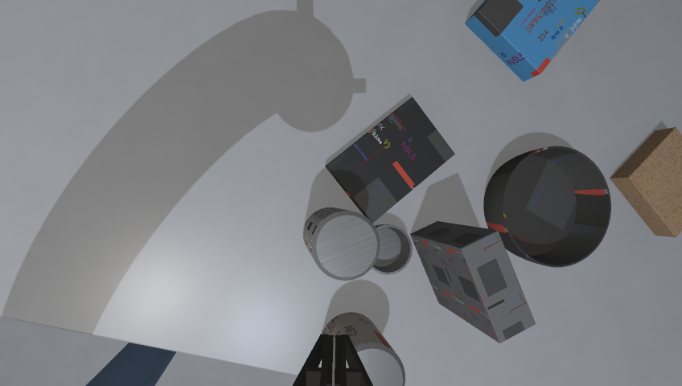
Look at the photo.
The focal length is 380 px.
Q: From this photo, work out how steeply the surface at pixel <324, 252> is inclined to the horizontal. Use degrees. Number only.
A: 0
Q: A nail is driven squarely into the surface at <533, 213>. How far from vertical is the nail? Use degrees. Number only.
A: 0
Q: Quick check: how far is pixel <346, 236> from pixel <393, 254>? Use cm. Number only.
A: 15.0
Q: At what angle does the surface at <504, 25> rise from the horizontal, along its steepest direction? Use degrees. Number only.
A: 0
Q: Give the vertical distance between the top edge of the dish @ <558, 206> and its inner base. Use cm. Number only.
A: 4.9
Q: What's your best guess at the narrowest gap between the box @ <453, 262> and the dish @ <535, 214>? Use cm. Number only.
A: 5.7
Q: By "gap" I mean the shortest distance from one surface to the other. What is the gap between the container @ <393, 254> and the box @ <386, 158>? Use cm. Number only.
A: 0.5
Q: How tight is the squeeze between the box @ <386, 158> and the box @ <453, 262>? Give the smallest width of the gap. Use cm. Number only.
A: 4.6
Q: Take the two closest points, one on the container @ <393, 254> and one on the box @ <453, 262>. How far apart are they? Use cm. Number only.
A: 1.1
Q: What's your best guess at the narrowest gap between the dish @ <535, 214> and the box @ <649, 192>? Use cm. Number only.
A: 5.6
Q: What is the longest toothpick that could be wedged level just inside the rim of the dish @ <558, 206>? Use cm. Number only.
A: 14.4
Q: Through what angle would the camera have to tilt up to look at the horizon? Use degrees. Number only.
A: 80
